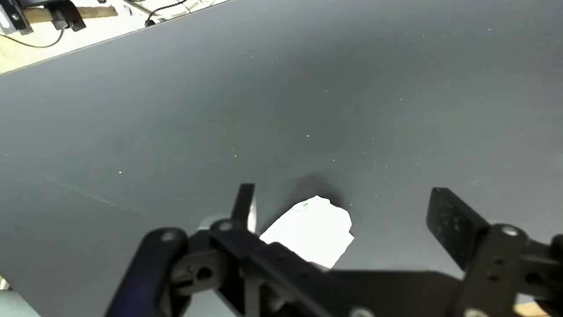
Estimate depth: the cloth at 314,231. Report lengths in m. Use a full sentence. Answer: Along the camera's viewing axis, the cloth at 314,231 is 0.57 meters out.
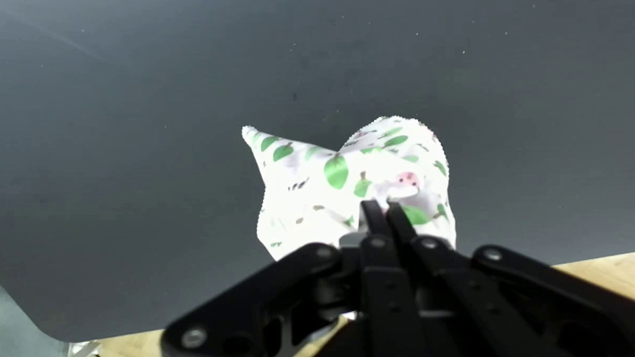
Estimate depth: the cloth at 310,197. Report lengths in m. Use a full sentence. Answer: Along the camera's viewing axis, the cloth at 310,197 is 0.21 meters out.
